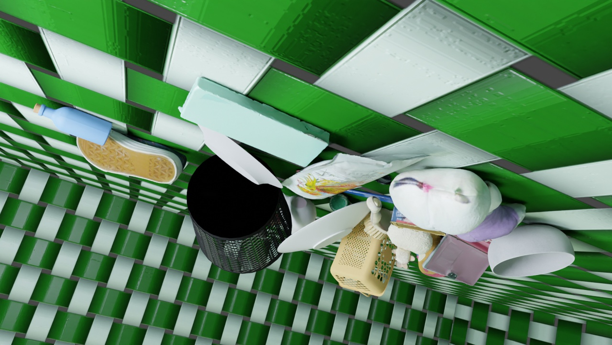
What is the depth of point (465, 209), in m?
0.589
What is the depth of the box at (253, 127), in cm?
59.6
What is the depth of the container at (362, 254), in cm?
107.4
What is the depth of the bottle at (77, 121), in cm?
82.8
